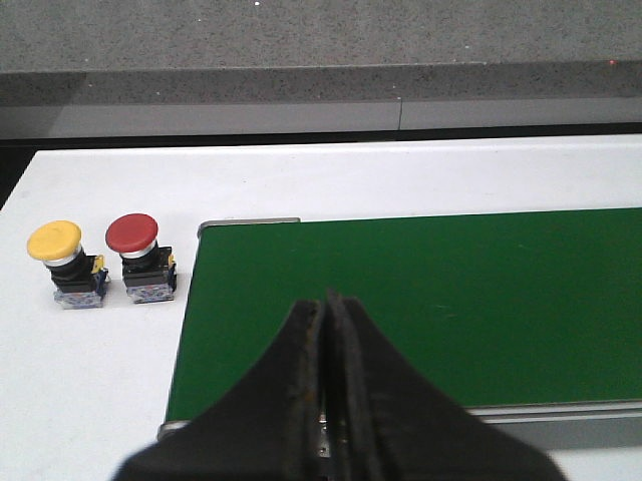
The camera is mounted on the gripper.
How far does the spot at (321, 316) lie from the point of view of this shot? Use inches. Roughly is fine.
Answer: Around 4 in
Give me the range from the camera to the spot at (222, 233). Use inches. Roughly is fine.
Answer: Around 15 in
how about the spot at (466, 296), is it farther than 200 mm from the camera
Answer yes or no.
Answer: Yes
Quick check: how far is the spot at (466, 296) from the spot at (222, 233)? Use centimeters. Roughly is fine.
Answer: Around 18 cm
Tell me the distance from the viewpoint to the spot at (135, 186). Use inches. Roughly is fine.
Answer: Around 20 in
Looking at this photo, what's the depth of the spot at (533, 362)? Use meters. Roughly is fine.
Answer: Around 0.30 m
